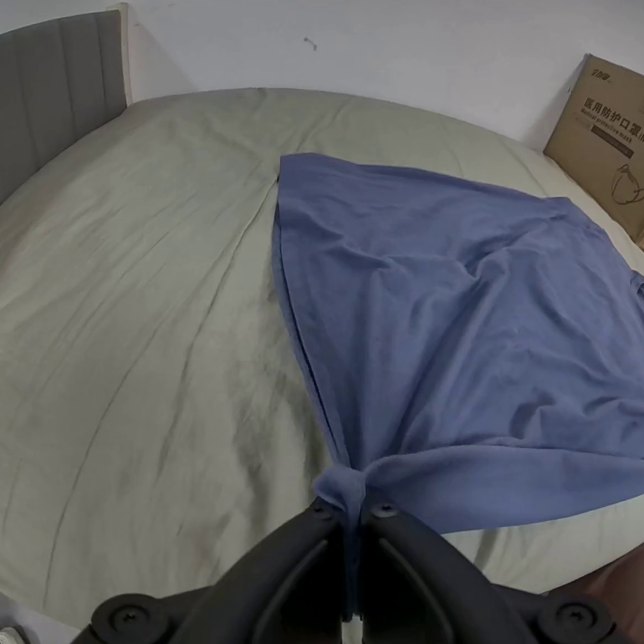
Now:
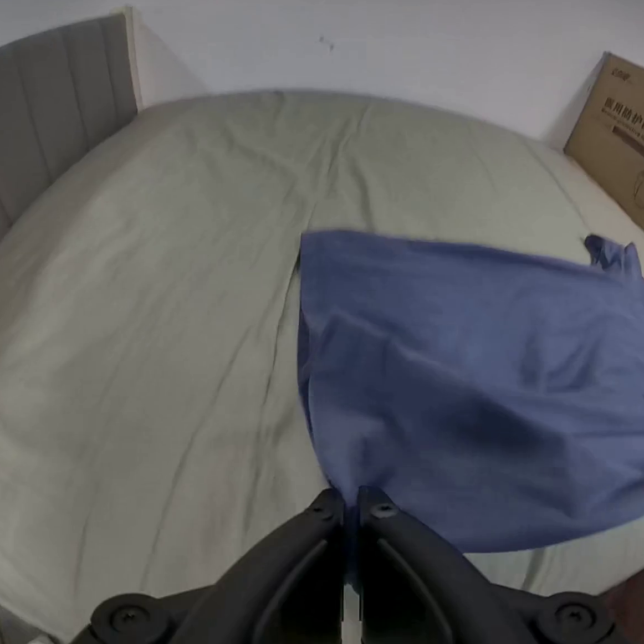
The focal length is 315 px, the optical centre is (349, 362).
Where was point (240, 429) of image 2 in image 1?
[171, 367]
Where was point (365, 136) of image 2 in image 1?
[337, 127]
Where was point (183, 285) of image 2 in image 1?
[141, 246]
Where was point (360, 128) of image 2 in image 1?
[334, 121]
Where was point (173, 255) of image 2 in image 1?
[137, 222]
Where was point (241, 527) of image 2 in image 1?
[159, 462]
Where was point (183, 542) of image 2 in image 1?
[102, 476]
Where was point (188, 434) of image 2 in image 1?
[123, 372]
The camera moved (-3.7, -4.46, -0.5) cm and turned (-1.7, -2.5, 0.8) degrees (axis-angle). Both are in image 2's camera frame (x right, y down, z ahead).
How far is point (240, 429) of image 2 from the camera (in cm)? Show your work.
In image 1: (171, 367)
Lens distortion: too large to triangulate
Depth by eye: about 19.8 cm
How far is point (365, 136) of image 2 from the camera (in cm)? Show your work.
In image 1: (337, 127)
Lens distortion: too large to triangulate
Depth by eye: about 49.7 cm
